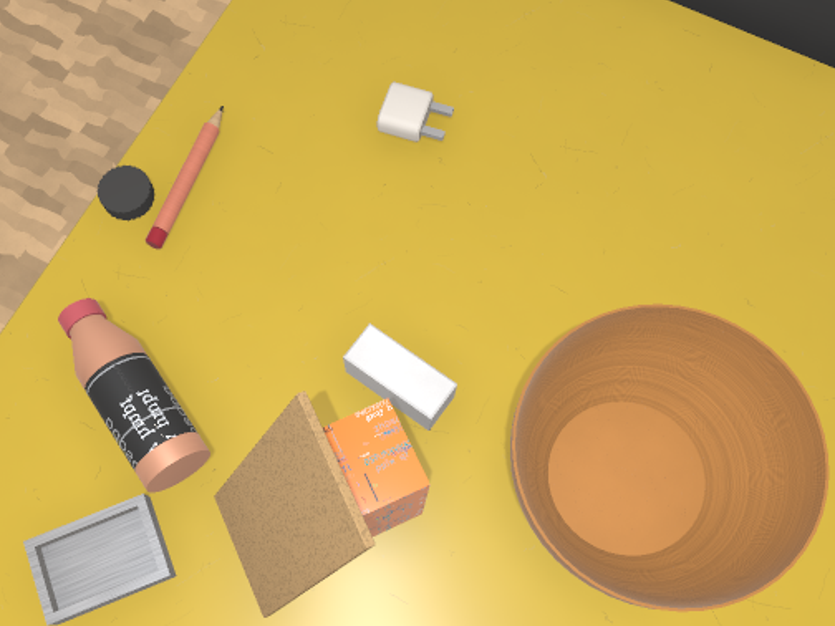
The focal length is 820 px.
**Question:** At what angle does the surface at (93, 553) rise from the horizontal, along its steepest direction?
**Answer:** 0 deg

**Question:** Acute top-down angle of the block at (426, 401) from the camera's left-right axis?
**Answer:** 36 deg

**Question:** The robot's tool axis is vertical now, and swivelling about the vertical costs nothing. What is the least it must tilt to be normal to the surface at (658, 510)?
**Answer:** 0 deg

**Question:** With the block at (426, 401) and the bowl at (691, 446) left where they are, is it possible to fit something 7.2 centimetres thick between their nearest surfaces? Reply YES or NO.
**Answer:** NO

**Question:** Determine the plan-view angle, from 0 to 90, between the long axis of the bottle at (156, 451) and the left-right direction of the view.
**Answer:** 54 deg

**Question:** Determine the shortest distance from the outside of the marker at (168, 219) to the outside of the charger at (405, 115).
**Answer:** 12.2 centimetres

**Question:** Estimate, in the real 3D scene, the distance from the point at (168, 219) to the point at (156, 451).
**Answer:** 18.8 centimetres

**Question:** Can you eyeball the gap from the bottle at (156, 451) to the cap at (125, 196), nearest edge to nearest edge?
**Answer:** 7.6 centimetres

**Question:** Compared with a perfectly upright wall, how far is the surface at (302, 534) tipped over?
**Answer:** 29 deg

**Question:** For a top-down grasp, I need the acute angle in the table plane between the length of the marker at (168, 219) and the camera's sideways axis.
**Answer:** 70 deg

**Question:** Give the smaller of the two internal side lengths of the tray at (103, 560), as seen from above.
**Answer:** 4.6 centimetres

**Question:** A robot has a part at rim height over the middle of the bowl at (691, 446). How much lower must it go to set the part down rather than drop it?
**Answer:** 9.1 centimetres

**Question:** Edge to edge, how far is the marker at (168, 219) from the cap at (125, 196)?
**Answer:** 1.1 centimetres

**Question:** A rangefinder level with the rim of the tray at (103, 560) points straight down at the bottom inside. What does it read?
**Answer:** 1.0 centimetres

